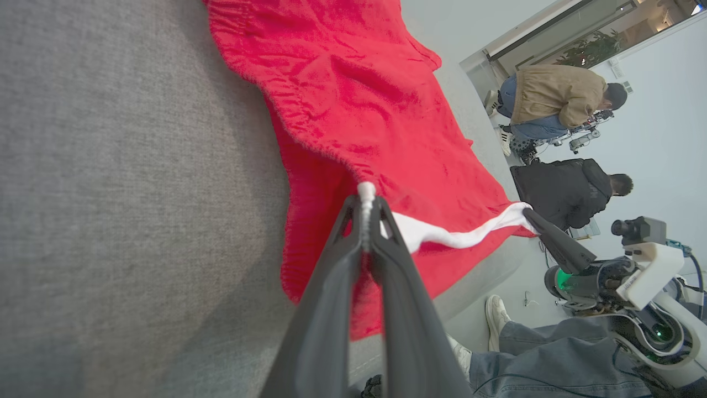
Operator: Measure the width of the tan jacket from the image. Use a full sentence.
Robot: The real-world width of the tan jacket is close to 0.31 m.
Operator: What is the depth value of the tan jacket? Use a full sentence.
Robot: In this image, the depth of the tan jacket is roughly 1.64 m.
